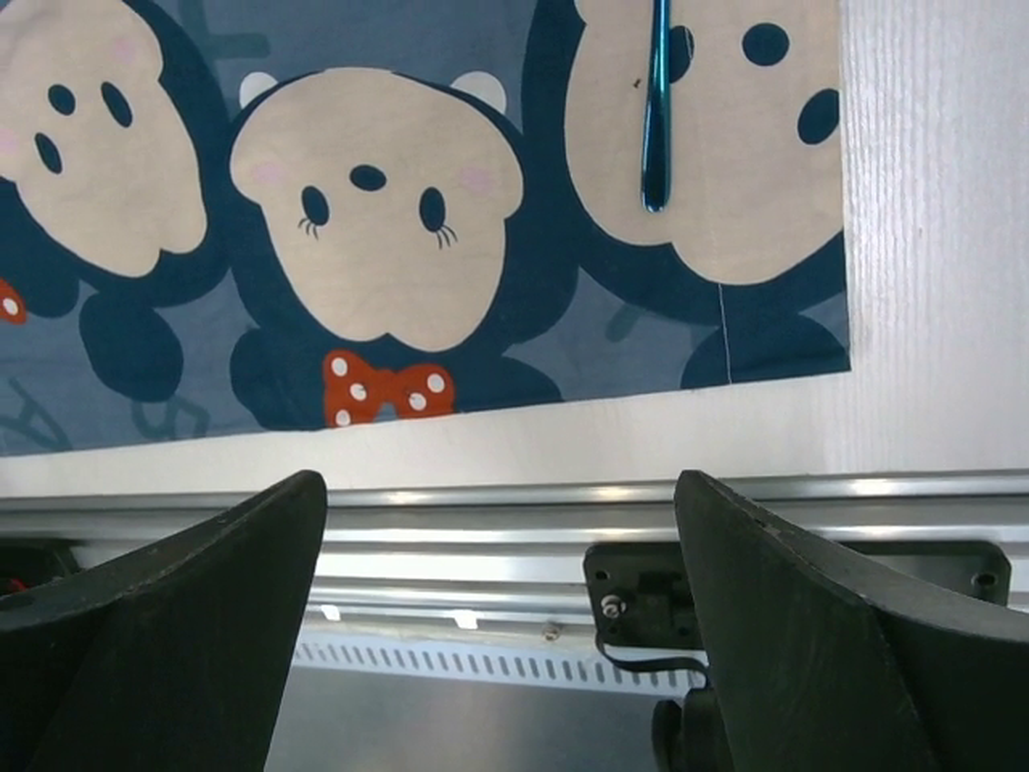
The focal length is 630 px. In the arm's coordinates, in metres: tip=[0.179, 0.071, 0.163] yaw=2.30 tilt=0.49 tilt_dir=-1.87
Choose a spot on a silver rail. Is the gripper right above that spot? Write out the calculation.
Silver rail: pixel (483, 502)
Spot straight below the gripper: (593, 292)
Gap right in the picture ≈ -0.055 m
Gap up in the picture ≈ -0.132 m
Picture right, in the arm's axes = (cos(yaw), sin(yaw)) = (cos(2.30), sin(2.30)) = (-0.666, 0.746)
Picture up, in the arm's axes = (-sin(yaw), cos(yaw)) = (-0.746, -0.666)
Move = gap right × picture right + gap up × picture up = -0.055 × (-0.666, 0.746) + (-0.132) × (-0.746, -0.666) = (0.135, 0.047) m
Goal = tip + move = (0.179, 0.071) + (0.135, 0.047) = (0.314, 0.118) m
Length of the move = √(0.135² + 0.047²) = 0.143 m
Lined up (within 0.02 m)? 0.143 ≥ 0.02, so no
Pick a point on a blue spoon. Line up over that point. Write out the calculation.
Blue spoon: pixel (656, 111)
Spot straight below the gripper: (593, 292)
Gap right in the picture ≈ 0.020 m
Gap up in the picture ≈ 0.075 m
Picture right, in the arm's axes = (cos(yaw), sin(yaw)) = (cos(2.30), sin(2.30)) = (-0.666, 0.746)
Picture up, in the arm's axes = (-sin(yaw), cos(yaw)) = (-0.746, -0.666)
Move = gap right × picture right + gap up × picture up = 0.020 × (-0.666, 0.746) + 0.075 × (-0.746, -0.666) = (-0.069, -0.035) m
Goal = tip + move = (0.179, 0.071) + (-0.069, -0.035) = (0.110, 0.036) m
Length of the move = √((-0.069)² + (-0.035)²) = 0.077 m
Lined up already (within 0.02 m)? 0.077 ≥ 0.02, so no
